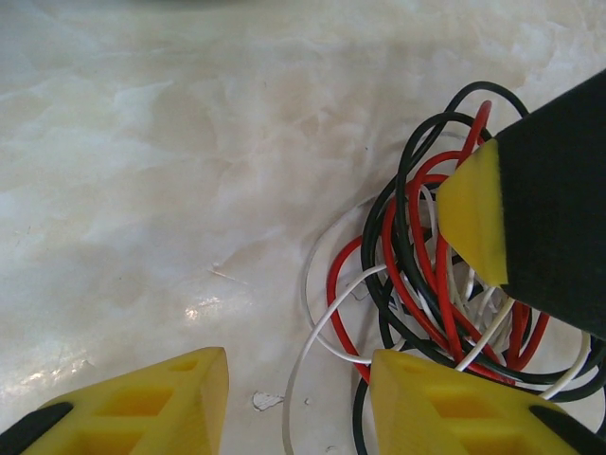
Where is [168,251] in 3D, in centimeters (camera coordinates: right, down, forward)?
(-4.1, 0.7, 11.8)

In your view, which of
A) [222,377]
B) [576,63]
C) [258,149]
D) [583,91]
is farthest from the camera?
[576,63]

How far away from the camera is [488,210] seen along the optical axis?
82 mm

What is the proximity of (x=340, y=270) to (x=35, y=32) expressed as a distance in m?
0.128

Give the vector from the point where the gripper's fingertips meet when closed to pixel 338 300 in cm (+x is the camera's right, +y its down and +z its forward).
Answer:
(1.4, -0.9, 4.1)

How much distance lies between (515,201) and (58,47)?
13.9 centimetres

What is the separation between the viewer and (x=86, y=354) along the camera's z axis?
4.06 inches

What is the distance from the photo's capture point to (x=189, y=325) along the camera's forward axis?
0.378 feet

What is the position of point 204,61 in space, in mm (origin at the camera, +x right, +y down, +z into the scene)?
(-34, -62, 137)

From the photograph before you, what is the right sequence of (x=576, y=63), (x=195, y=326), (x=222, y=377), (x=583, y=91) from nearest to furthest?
(x=583, y=91)
(x=222, y=377)
(x=195, y=326)
(x=576, y=63)

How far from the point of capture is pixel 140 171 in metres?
0.120

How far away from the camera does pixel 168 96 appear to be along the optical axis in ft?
0.422

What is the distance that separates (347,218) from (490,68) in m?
0.134

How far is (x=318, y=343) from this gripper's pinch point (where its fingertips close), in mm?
38

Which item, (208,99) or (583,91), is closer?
(583,91)

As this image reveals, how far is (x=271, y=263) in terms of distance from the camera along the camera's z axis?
13.0 cm

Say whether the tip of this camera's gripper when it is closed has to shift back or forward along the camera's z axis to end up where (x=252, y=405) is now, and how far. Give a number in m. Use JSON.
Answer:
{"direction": "forward", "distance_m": 0.023}

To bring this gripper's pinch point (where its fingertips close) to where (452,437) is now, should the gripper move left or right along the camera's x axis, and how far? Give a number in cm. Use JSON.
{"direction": "right", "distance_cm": 2.3}

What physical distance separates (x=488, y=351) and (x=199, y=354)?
3.95 inches

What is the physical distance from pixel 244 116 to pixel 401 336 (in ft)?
0.318

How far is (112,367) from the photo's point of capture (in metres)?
0.105

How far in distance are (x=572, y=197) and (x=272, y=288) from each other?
3.50 inches

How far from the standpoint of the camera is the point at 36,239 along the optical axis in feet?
0.343

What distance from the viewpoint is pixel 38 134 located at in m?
0.110

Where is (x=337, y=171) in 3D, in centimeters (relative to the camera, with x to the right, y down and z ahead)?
(1.6, -2.4, 14.9)

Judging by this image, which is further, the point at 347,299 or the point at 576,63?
the point at 576,63

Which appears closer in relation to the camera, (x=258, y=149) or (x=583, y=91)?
(x=583, y=91)
